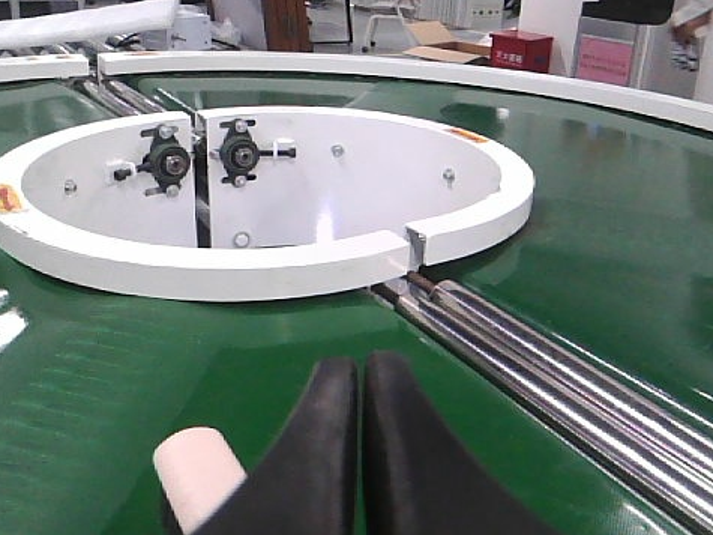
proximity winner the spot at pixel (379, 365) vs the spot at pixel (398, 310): the spot at pixel (379, 365)
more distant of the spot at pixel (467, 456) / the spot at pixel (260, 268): the spot at pixel (260, 268)
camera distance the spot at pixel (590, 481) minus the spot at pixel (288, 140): -69.3 cm
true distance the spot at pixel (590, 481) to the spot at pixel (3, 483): 35.1 cm
